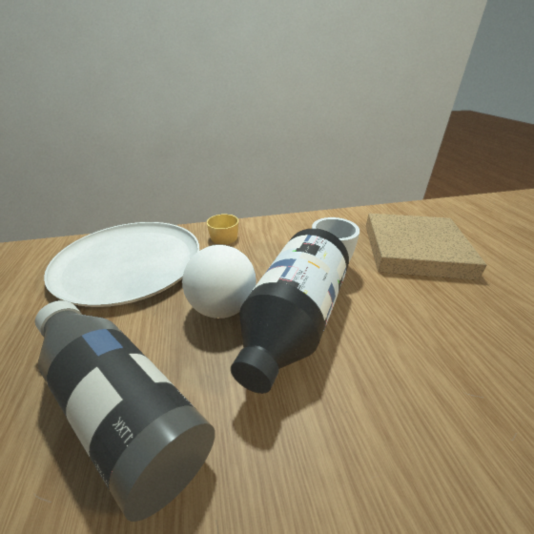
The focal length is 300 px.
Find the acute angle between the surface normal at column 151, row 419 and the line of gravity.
about 6°

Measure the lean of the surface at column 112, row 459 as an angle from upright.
about 45°

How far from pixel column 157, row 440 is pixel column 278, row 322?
about 9.7 centimetres

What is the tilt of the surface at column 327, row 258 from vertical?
about 56°

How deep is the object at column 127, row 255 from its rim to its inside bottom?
about 0.9 centimetres

